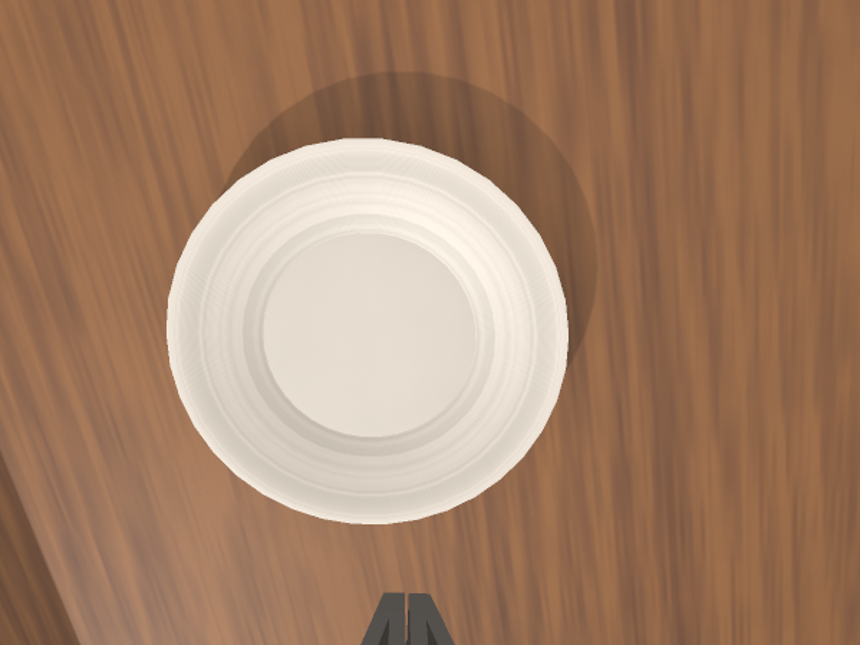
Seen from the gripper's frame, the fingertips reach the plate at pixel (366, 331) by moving 1 cm left, 0 cm up and 16 cm forward.
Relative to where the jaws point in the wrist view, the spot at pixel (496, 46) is 11 cm up.
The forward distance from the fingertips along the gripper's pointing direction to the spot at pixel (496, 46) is 16 cm.
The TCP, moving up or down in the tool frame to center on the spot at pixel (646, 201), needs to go 5 cm up.
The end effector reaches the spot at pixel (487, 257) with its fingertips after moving 3 cm right, 3 cm up and 15 cm forward.
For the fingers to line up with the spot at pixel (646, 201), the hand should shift 10 cm right.
